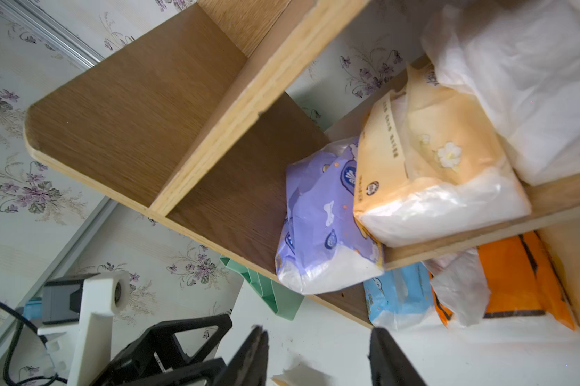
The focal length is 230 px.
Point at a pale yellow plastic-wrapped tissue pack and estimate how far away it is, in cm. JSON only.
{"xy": [438, 185], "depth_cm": 13.5}
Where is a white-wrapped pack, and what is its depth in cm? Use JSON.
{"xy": [549, 59], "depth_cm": 11.1}
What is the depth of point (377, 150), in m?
0.178
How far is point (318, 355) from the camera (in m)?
0.391
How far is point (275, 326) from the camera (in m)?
0.501
